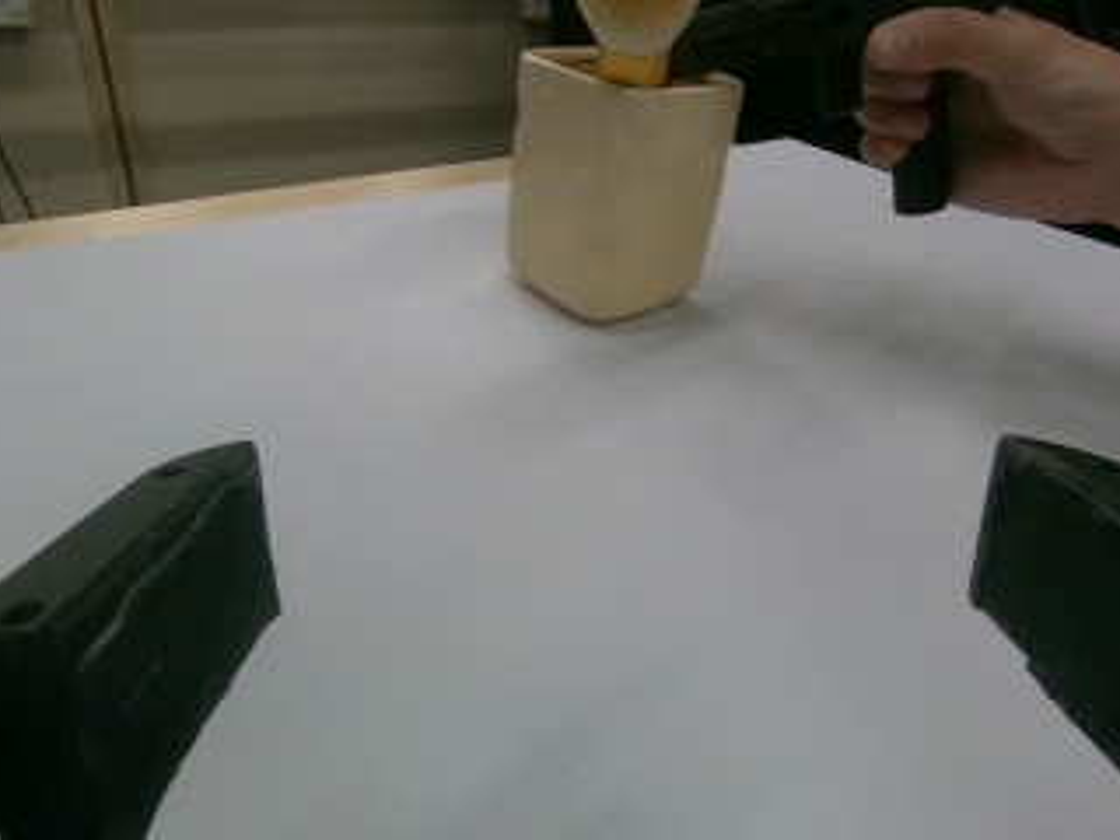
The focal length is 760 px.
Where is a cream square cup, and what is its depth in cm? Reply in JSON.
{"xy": [621, 148], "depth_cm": 31.1}
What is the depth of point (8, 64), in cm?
115.8
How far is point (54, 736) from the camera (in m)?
0.061
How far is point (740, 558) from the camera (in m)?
0.245
